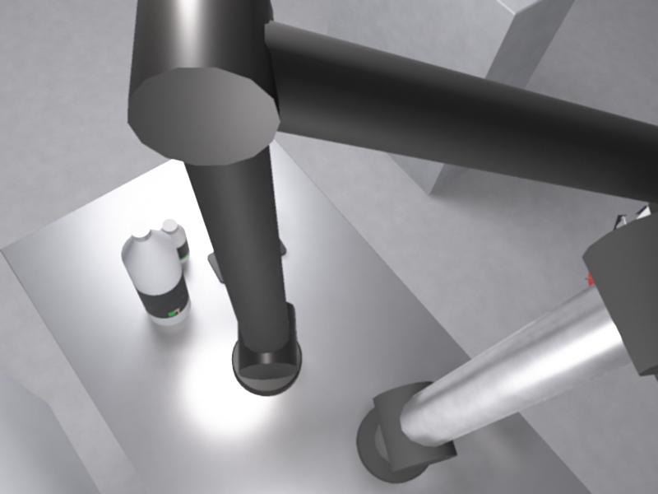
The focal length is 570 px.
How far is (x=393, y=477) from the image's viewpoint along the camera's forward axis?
3.287ft

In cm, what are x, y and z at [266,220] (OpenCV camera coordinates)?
(-6.3, -2.7, 57.9)

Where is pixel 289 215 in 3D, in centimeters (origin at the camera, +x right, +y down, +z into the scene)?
(-8.9, -7.1, 126.9)

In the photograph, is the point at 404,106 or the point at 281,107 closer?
the point at 281,107

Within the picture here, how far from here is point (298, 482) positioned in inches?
39.94

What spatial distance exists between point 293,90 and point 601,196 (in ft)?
8.030

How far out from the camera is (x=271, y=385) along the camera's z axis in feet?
3.458

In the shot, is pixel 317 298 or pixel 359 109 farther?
pixel 317 298

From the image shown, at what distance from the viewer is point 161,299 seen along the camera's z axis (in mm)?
1006

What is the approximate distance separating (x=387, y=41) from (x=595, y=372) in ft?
5.783

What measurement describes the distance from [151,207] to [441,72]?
0.915 meters

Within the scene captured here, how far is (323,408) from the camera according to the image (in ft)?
3.540

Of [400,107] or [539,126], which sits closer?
[400,107]

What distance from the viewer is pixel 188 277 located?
3.852ft

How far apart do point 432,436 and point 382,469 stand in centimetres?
22.5

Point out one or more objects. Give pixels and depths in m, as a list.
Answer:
- bottle (156, 273): 0.920 m

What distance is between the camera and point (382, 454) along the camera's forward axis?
0.999 m

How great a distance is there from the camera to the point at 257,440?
103.9cm
